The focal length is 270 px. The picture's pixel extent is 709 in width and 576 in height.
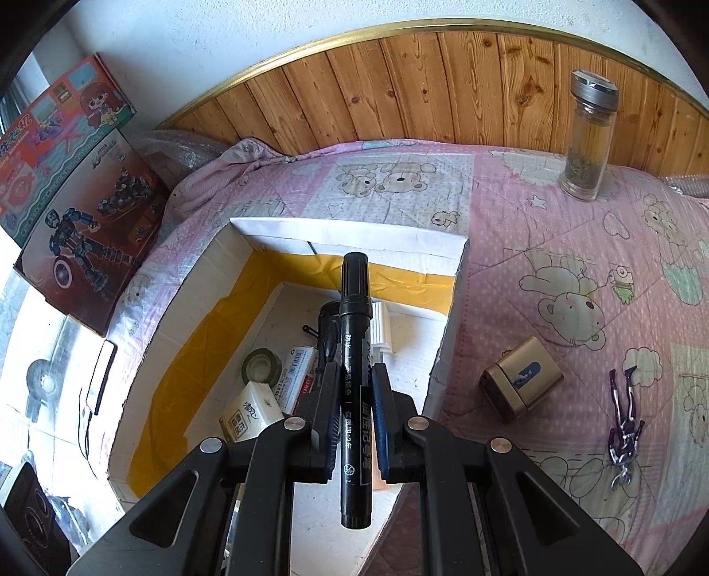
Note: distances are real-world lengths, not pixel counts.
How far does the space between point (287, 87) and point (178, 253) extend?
39.9 centimetres

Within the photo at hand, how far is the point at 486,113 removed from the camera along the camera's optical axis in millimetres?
335

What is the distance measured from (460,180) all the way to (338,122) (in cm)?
26.2

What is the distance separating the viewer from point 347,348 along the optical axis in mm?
120

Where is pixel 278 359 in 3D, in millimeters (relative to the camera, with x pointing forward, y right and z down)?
(284, -82, 64)

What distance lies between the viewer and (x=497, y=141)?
372 mm

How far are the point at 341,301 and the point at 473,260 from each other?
20.7cm

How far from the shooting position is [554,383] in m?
0.155

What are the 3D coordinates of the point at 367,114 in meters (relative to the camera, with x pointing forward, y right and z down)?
(0.407, 0.022, -0.335)

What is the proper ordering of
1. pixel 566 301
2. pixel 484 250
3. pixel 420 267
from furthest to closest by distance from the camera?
pixel 484 250
pixel 566 301
pixel 420 267

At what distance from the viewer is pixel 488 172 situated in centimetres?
34.3

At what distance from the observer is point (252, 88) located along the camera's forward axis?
0.388m

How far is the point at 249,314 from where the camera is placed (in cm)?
29.5

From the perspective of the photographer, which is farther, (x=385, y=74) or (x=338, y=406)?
(x=385, y=74)

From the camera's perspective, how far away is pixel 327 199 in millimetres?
410

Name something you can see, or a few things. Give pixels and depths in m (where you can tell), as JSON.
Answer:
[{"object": "wooden panelling", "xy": [399, 89], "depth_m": 0.347}, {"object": "pink bear-print quilt", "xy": [554, 248], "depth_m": 0.252}, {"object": "glass bottle", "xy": [587, 138]}, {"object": "black marker", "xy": [355, 386], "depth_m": 0.113}, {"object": "small gold tin", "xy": [521, 383], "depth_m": 0.164}]

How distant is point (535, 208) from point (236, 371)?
0.428 meters
